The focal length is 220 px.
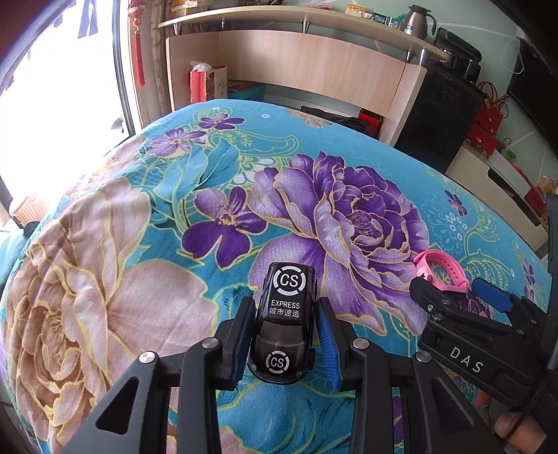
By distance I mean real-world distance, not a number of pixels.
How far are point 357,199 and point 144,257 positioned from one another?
7.90 inches

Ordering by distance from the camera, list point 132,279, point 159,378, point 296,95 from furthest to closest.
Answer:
point 296,95 → point 132,279 → point 159,378

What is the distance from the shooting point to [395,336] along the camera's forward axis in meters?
0.132

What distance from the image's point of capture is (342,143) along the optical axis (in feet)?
0.881

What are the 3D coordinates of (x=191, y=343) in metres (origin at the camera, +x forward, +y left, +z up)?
(0.113, 0.056, -0.059)

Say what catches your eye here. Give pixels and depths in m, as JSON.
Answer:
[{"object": "black toy car", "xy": [284, 324], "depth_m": 0.101}]

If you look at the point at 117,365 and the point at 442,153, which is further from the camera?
the point at 442,153

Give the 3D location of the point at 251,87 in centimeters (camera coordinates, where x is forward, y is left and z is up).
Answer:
(113.1, 21.0, 105.7)

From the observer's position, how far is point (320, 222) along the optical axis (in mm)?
178

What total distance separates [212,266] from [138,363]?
0.093 meters

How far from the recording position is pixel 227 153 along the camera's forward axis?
0.716ft

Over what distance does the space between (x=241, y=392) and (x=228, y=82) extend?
5.152ft

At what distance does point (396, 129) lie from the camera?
0.701m

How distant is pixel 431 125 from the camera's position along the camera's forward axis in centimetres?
78.6

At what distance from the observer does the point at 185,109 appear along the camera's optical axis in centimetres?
29.2

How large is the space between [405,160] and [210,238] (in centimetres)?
29.8

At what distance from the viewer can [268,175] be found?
204 mm

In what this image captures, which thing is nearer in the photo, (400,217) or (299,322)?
(299,322)
